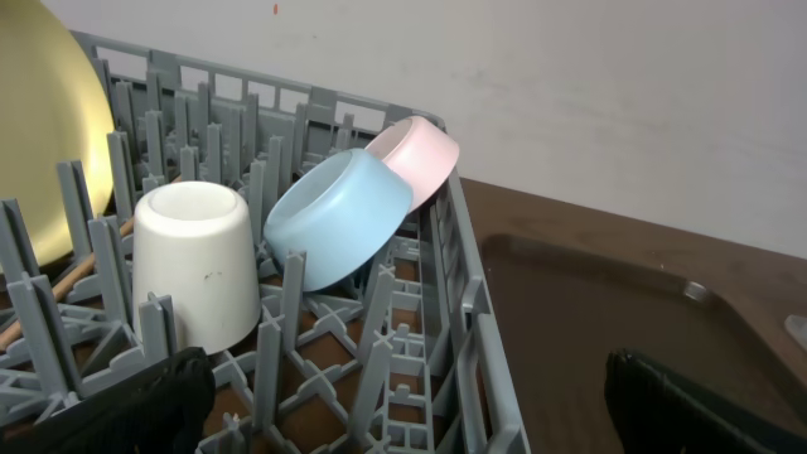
The approach depth from the fingertips to the yellow plate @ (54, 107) is about 26.2 cm.
In tool coordinates, the vertical delta from the gripper's pointing axis to the yellow plate is 1.6 cm up.
The TCP must translate sideways to align with the yellow plate, by 28.2 cm left.
